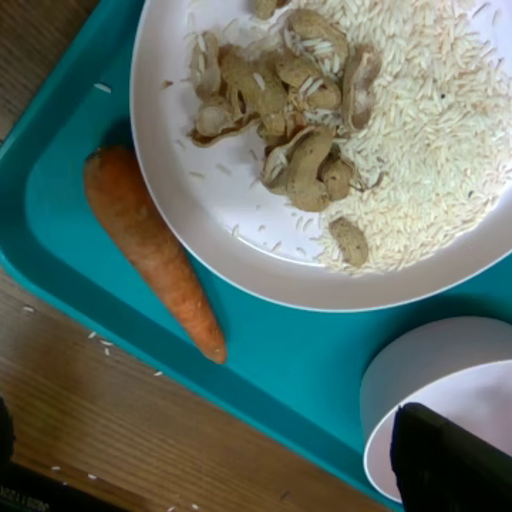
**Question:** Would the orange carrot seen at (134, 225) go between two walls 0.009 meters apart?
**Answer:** no

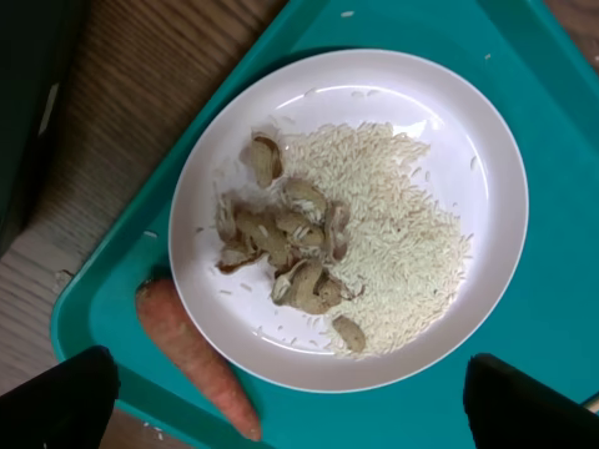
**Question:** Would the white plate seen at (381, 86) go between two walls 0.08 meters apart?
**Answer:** no

